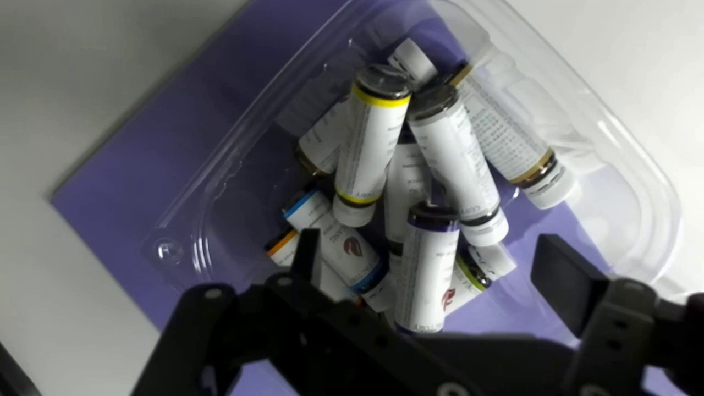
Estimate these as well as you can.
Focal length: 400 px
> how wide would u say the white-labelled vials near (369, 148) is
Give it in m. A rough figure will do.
Best guess: 0.02 m.
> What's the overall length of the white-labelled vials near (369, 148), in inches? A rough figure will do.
Around 3 in long.
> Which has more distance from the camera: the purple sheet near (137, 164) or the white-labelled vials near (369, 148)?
Farther: the purple sheet
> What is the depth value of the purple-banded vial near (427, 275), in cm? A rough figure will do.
The purple-banded vial near (427, 275) sits about 18 cm away.
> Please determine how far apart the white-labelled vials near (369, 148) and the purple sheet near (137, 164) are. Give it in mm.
About 156 mm, straight-line.
